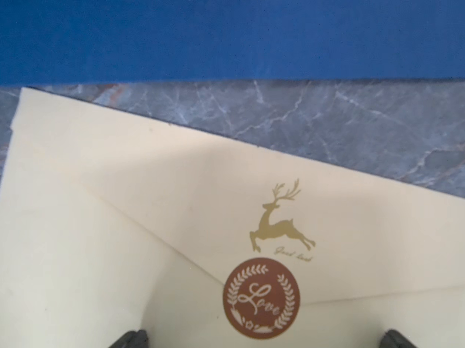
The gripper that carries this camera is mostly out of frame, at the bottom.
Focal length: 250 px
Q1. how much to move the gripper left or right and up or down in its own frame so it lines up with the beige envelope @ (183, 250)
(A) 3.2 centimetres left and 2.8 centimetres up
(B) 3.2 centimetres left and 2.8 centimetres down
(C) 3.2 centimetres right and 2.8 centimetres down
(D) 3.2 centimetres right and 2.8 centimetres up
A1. (A)

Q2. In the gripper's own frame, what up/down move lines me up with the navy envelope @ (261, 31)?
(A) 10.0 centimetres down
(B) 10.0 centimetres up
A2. (B)

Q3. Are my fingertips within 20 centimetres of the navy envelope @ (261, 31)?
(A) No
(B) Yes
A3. (B)

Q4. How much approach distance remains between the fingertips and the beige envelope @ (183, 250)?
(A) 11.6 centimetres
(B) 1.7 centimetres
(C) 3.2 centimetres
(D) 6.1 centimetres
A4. (B)

